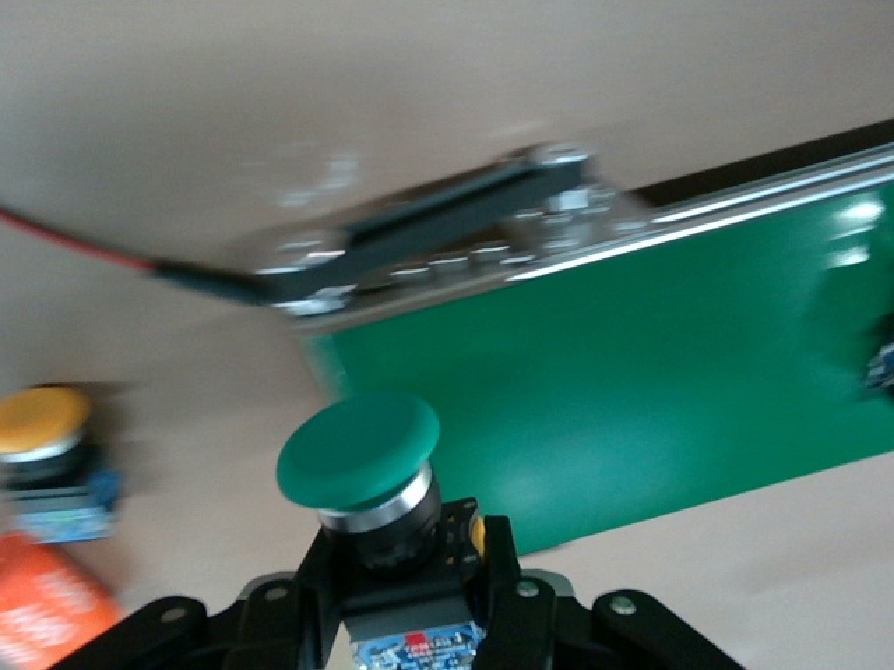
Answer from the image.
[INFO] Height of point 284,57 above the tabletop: 0mm
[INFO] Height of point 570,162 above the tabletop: 38mm
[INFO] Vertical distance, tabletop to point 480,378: 69mm
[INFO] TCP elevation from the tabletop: 126mm
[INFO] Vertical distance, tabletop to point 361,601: 157mm
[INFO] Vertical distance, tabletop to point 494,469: 70mm
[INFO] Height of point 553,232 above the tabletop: 49mm
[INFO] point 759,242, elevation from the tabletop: 70mm
